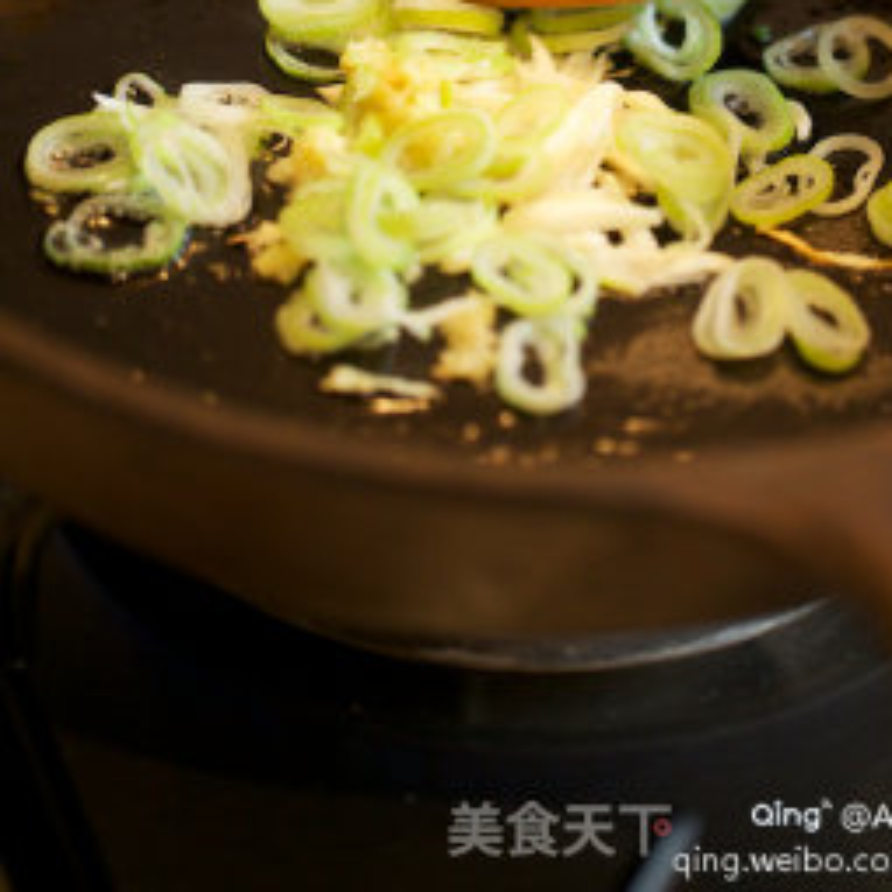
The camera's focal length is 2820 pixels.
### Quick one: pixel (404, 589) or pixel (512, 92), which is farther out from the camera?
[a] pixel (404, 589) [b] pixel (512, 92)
[b]

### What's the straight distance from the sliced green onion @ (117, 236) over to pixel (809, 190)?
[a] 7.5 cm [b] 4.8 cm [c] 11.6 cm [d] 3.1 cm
[c]

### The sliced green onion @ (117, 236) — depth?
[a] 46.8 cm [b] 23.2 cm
[a]

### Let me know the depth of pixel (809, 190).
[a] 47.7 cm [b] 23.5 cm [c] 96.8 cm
[a]

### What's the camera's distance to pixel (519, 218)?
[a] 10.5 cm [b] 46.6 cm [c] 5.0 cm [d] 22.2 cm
[b]

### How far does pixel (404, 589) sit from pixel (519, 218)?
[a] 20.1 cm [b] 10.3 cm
[b]

